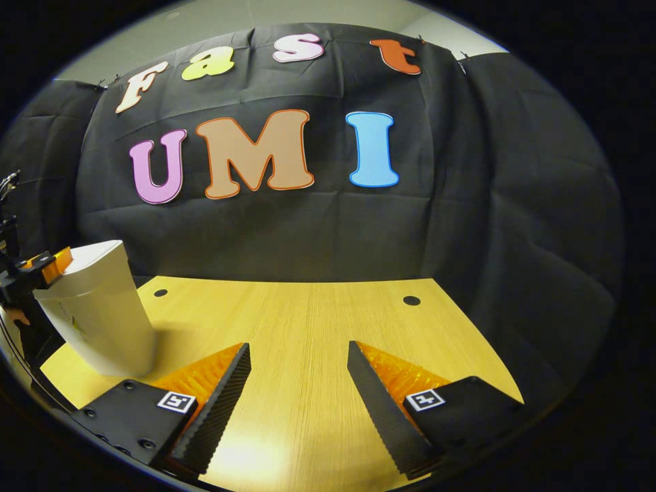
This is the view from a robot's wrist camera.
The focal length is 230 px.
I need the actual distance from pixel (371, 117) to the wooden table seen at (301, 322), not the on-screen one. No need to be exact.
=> Just about 29 inches.
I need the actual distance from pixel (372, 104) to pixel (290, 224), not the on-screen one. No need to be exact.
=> Just about 22 inches.
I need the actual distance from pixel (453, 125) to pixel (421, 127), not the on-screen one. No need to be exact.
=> Just about 6 inches.
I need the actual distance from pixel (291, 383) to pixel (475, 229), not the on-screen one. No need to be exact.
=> Just about 34 inches.
